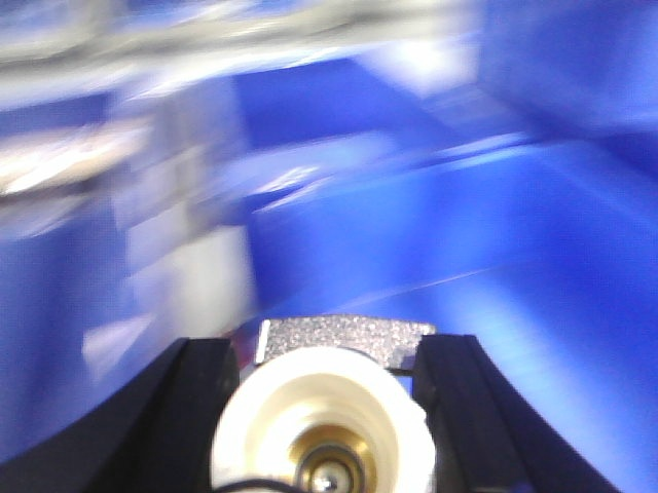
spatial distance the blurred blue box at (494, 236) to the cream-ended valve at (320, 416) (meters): 0.52
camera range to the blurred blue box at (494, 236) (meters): 0.60
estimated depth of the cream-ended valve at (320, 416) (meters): 0.12
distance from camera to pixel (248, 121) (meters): 0.94
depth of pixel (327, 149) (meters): 0.93
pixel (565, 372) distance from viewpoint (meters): 0.49
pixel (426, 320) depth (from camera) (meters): 0.55
